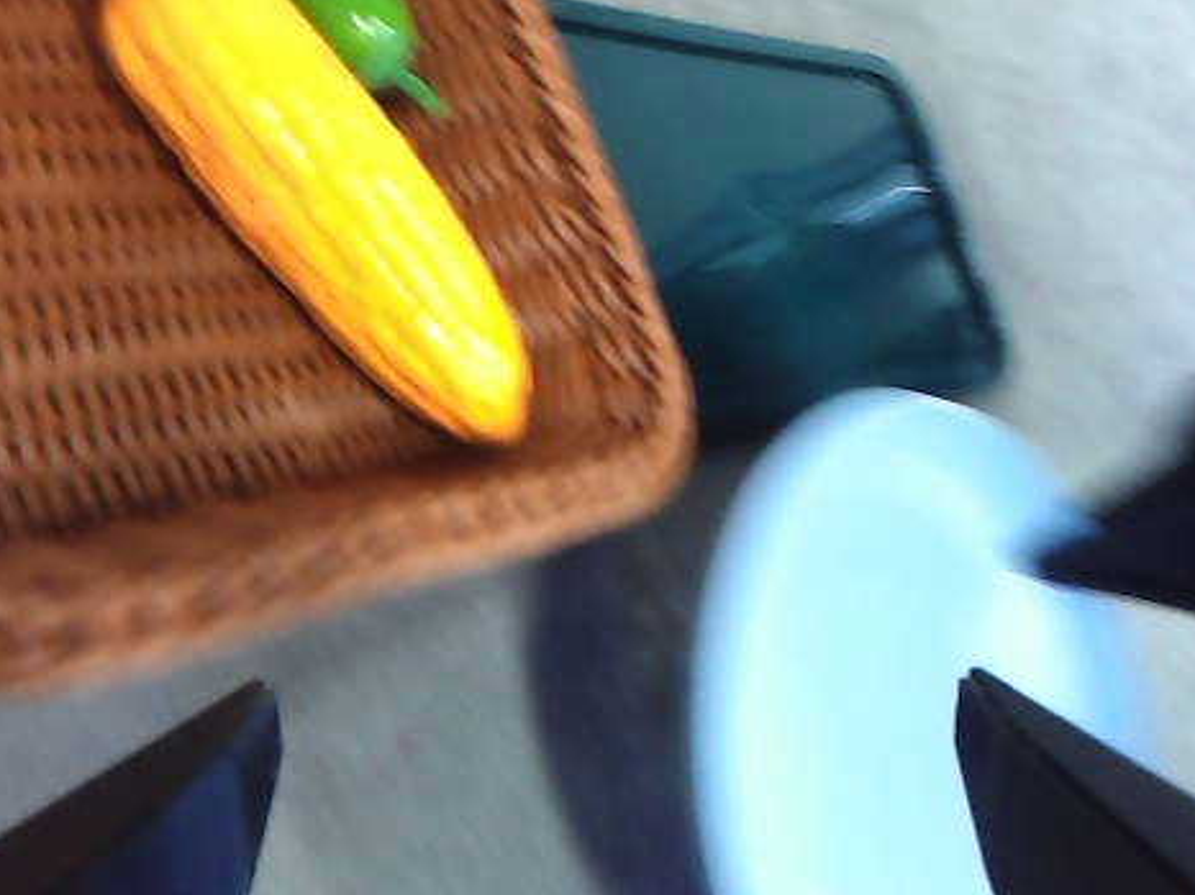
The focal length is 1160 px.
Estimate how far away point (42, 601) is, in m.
0.194
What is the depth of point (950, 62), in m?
0.613
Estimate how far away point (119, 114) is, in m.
0.295
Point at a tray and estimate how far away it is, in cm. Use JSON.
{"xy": [85, 457], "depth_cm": 26.1}
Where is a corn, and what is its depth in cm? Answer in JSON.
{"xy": [275, 129], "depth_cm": 27.1}
